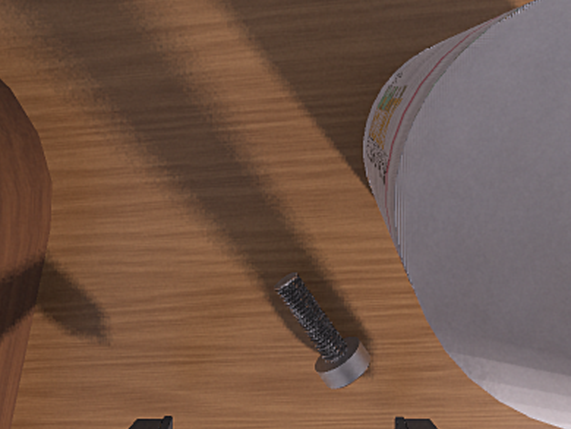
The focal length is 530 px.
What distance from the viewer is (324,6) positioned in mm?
136

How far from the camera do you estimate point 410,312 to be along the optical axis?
0.15 metres

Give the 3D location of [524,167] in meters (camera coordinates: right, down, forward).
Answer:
(0.022, -0.004, 0.048)

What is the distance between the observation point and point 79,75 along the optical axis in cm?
14.5

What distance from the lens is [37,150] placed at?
14.8cm

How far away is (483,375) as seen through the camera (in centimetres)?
6.1

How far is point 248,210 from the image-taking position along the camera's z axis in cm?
15.0

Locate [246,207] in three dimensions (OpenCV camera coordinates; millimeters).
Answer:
(-11, -2, 150)

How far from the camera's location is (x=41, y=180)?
14.8 centimetres

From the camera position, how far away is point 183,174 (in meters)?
0.15

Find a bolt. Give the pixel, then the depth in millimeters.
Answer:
(334,350), 146 millimeters
